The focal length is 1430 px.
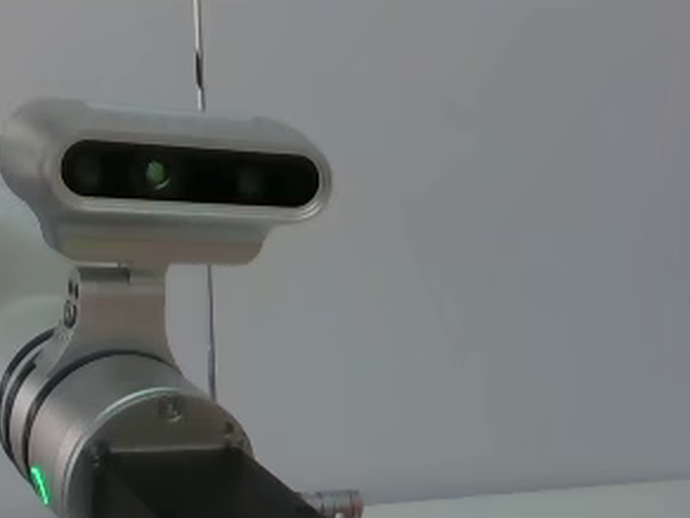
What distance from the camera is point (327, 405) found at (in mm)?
874

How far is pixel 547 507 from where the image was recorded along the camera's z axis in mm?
874

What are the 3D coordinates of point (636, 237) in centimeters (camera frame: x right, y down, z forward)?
(18.3, -1.3, 90.2)

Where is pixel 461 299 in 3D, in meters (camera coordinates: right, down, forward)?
(0.072, 0.025, 0.884)

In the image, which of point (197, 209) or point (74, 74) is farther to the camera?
point (74, 74)

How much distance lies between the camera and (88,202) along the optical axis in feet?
1.07

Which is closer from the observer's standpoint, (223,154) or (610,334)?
(223,154)

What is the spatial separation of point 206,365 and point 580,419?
9.57 inches

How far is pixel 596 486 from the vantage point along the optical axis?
3.014ft

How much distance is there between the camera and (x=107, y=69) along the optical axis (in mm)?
820

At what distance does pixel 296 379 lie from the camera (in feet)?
2.85

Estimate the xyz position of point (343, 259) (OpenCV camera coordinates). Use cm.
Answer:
(-0.1, 0.0, 86.5)

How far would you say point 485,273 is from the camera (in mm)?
885

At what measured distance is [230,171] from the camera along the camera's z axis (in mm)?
339

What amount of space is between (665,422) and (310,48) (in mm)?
331

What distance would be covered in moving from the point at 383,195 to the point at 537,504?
0.21m

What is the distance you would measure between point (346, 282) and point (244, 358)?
7.7cm

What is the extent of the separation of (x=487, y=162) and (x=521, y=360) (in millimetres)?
127

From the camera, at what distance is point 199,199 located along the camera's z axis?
338 mm

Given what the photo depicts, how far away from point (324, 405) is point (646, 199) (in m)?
0.24
